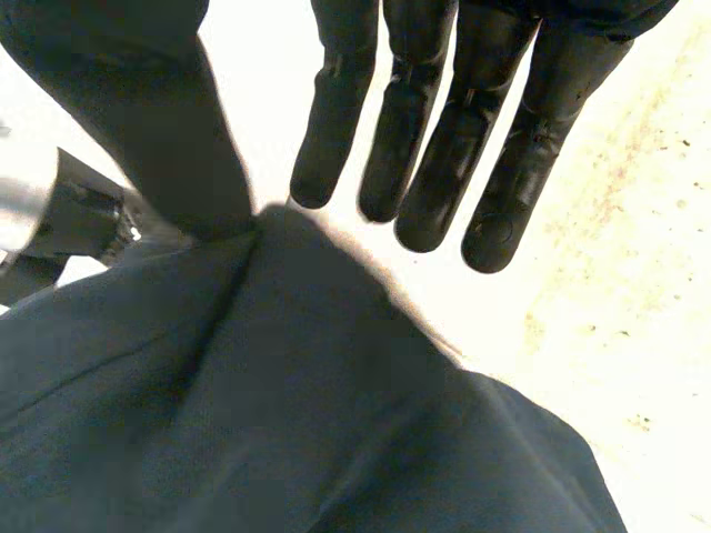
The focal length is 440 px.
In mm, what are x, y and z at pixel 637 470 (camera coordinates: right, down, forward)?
(391, 284, 593)

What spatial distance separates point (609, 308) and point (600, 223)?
0.398 feet

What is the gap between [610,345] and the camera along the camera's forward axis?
0.616 meters

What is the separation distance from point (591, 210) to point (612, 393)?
26.3cm

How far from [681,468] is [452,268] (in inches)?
16.28

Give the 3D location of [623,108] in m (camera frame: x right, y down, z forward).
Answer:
(0.383, -0.218, 0.610)

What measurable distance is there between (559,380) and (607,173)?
1.021 feet

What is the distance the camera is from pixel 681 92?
0.571m

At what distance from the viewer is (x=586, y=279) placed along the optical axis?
0.636 metres

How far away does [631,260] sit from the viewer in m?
0.601

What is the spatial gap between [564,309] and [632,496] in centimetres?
25.3

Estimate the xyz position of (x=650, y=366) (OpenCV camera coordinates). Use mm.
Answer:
(404, 141, 586)

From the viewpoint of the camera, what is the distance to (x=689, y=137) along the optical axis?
1.853 feet

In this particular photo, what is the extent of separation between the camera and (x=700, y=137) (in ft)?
1.830

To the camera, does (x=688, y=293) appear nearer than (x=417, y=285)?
Yes

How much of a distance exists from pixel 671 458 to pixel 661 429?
0.037 m

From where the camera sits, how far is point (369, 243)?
875 millimetres

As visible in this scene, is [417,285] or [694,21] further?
[417,285]

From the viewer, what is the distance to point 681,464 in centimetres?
56.5

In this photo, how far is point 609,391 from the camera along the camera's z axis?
2.021 feet
